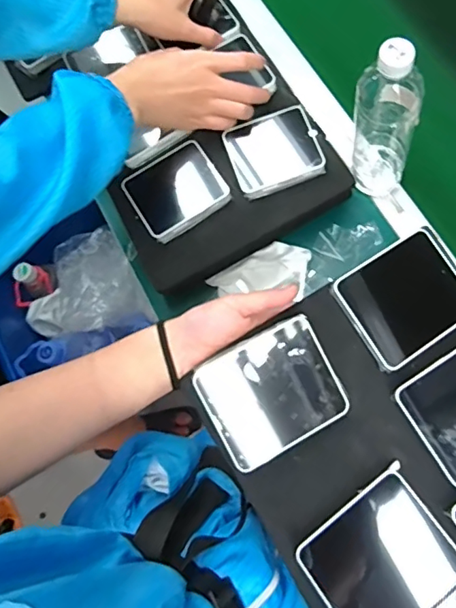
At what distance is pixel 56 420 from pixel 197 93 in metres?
0.354

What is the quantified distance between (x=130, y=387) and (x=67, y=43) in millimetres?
382

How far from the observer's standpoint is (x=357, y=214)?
2.062 ft

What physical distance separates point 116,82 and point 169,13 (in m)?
0.124

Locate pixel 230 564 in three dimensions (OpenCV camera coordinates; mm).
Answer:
(4, 199, 424)

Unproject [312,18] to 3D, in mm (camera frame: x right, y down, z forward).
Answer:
(208, -711, 1209)

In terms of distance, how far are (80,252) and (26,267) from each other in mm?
125

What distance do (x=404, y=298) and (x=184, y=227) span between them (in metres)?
0.365

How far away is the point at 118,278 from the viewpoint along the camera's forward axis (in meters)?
0.811

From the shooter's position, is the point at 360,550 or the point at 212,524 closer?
the point at 212,524

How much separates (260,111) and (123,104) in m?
0.166

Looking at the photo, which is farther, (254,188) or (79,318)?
(79,318)

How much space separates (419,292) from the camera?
73.6cm

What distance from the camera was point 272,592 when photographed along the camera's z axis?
0.421 metres

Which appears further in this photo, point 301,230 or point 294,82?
point 294,82

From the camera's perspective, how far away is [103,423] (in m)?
0.404

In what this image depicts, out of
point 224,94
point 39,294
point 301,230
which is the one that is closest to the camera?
point 224,94

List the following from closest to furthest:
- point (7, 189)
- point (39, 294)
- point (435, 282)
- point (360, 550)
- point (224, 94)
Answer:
point (7, 189)
point (224, 94)
point (435, 282)
point (360, 550)
point (39, 294)

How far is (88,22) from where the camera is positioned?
539 mm

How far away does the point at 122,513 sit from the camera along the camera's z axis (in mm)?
461

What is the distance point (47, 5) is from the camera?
538 millimetres

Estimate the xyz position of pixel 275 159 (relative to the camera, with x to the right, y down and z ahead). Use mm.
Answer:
(56, -166, 576)

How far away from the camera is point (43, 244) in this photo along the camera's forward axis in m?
0.952
